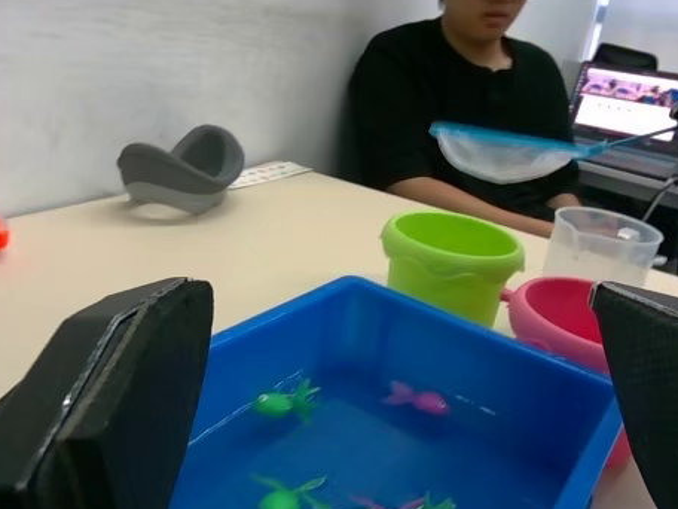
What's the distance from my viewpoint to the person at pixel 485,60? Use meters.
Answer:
1.071m.
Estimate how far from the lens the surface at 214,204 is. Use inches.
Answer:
29.8in.
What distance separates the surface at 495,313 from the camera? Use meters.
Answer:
0.471m.
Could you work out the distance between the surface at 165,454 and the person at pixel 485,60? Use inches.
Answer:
43.5in.
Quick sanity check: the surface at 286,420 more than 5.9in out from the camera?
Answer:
Yes.
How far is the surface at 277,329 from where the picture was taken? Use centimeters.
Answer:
35.1cm.
